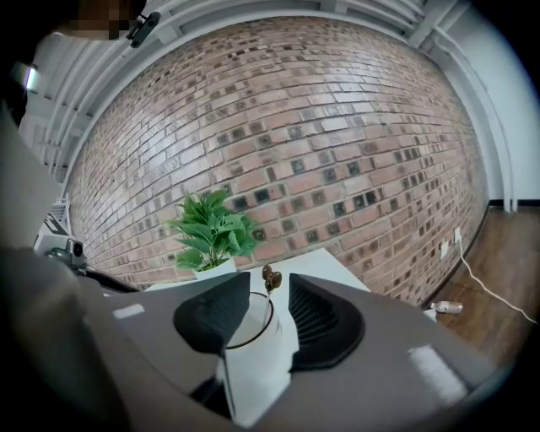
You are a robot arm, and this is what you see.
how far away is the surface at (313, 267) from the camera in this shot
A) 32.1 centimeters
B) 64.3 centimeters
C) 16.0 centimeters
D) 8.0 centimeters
A)
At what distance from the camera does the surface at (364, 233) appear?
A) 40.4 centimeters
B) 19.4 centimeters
A)
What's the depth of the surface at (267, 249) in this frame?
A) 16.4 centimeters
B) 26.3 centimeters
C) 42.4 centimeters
C)
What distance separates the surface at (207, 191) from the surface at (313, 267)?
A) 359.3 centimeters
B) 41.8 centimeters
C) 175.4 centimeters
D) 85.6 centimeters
B)
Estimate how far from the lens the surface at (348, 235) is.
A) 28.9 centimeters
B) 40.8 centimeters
B)
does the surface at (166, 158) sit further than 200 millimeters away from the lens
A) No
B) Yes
B)
